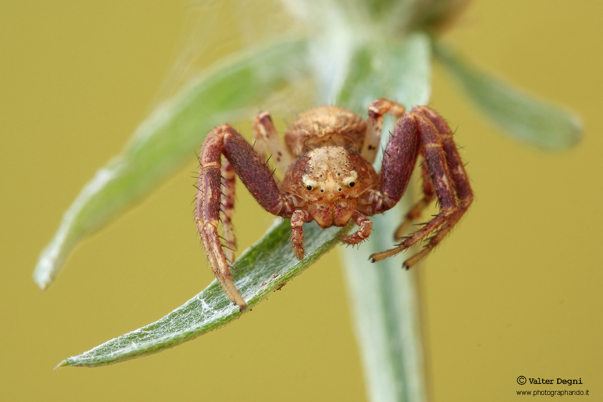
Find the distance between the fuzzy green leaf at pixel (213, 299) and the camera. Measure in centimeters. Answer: The fuzzy green leaf at pixel (213, 299) is at a depth of 4.1 centimeters.
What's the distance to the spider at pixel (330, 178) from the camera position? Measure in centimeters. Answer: The distance from the camera to the spider at pixel (330, 178) is 4.5 centimeters.
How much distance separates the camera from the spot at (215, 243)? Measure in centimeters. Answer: The range from the camera to the spot at (215, 243) is 4.3 centimeters.
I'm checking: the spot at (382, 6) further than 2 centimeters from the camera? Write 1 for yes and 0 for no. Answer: 1
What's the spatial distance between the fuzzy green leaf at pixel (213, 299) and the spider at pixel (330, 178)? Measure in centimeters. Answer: A straight line from the fuzzy green leaf at pixel (213, 299) to the spider at pixel (330, 178) would be 0.9 centimeters long.
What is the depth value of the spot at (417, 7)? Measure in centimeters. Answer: The image puts the spot at (417, 7) at a depth of 5.7 centimeters.
